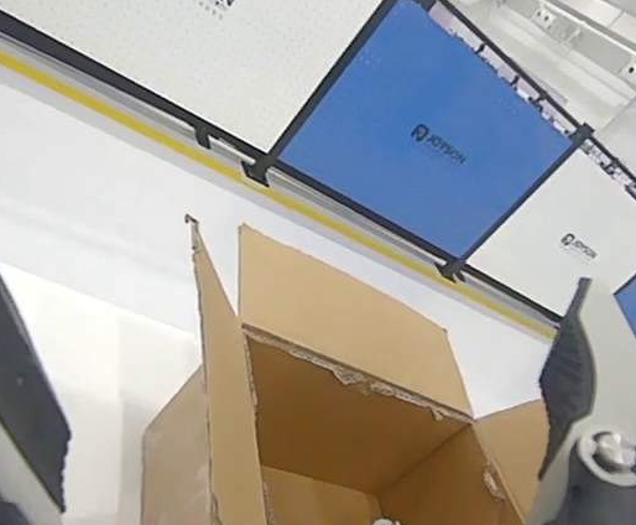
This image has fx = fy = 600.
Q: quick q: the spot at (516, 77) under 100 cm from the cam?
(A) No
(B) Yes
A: (A) No
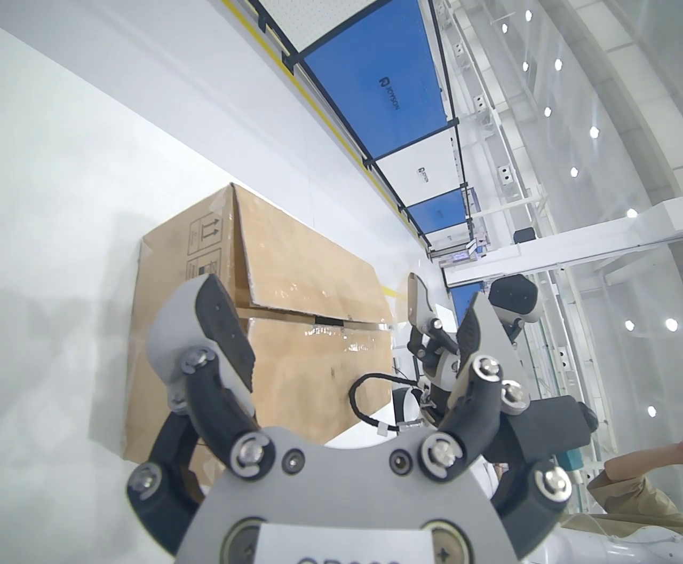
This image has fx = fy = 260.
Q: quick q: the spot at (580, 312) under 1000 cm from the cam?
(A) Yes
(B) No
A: (A) Yes
